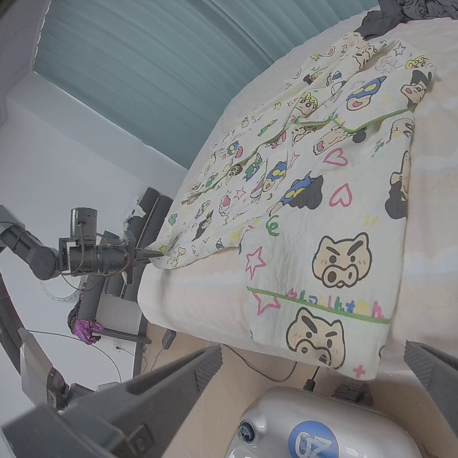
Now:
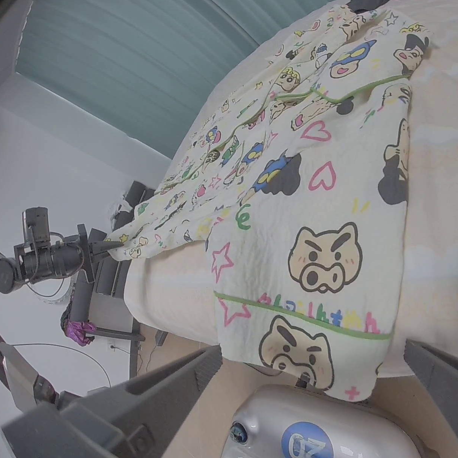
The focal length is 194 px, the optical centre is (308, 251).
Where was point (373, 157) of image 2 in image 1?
[381, 181]
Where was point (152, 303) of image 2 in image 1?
[171, 302]
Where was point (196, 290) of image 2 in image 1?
[222, 289]
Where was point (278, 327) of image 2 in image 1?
[302, 317]
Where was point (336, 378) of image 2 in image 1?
[346, 357]
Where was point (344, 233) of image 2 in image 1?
[358, 241]
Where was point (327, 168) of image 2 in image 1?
[344, 189]
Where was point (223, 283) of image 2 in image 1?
[257, 279]
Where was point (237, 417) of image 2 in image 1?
[246, 417]
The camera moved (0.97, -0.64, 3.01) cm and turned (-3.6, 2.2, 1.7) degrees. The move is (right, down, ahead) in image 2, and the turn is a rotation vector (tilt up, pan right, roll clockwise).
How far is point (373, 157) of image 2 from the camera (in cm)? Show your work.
In image 1: (381, 181)
Lens distortion: too large to triangulate
Depth by eye ~ 10.6 cm
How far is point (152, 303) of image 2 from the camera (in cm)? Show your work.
In image 1: (171, 302)
Lens distortion: too large to triangulate
Depth by eye ~ 28.8 cm
